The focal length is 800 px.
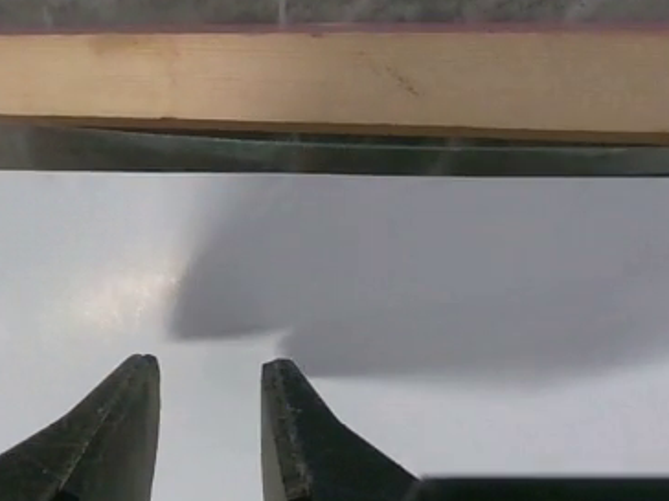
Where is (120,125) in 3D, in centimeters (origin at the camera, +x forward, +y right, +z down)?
(15.2, -4.2, -2.4)

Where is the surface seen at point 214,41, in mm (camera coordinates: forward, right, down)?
(140, -21, -37)

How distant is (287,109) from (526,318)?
0.060m

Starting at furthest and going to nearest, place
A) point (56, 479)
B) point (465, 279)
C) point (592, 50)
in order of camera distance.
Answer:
point (465, 279) → point (592, 50) → point (56, 479)

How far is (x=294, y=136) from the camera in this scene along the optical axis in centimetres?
14.9

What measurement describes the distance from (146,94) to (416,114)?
0.049 metres

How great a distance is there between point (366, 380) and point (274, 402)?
0.056 m

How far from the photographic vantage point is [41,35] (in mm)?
144

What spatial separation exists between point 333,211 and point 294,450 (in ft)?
0.217

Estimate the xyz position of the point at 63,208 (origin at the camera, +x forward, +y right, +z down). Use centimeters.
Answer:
(16.1, -5.7, -0.9)

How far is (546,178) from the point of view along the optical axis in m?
0.143

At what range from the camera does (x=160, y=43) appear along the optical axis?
0.141 metres

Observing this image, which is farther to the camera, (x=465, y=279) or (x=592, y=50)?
(x=465, y=279)

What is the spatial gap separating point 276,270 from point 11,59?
6.5 cm

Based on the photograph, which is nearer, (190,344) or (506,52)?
(506,52)

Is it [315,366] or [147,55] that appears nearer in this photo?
[147,55]

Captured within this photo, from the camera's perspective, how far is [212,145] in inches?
5.91

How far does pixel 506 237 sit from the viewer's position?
15.0 cm

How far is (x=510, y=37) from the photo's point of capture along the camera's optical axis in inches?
5.14

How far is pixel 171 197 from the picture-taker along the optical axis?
0.515 feet

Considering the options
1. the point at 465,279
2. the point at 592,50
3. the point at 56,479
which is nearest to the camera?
the point at 56,479

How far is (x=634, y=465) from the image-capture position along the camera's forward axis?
0.542ft

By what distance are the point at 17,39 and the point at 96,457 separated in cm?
9.0
